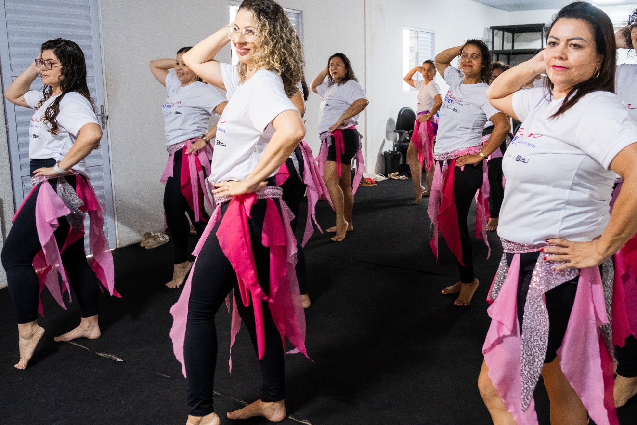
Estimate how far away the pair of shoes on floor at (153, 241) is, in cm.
461.7
